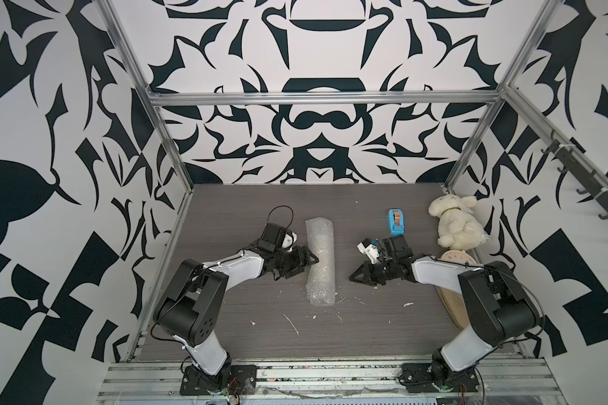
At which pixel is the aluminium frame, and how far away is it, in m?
(480, 398), 0.716 m
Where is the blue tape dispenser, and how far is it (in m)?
(397, 225), 1.058 m
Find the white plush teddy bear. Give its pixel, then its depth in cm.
(459, 227), 95.6 cm
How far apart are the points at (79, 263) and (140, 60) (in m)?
0.631
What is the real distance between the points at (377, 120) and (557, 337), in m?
0.853
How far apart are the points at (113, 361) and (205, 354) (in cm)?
44.5
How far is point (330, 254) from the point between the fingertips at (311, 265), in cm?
7.8
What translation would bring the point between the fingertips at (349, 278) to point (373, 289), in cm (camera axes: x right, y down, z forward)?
8.3, 4.2, 2.1
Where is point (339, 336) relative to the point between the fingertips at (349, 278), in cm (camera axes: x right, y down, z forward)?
-4.2, 15.8, -6.8
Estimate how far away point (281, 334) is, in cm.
83.8
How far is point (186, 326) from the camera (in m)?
0.461
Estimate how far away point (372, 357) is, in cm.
80.7
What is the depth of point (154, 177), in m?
1.015
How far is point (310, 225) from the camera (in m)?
1.006
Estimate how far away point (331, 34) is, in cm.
81.2
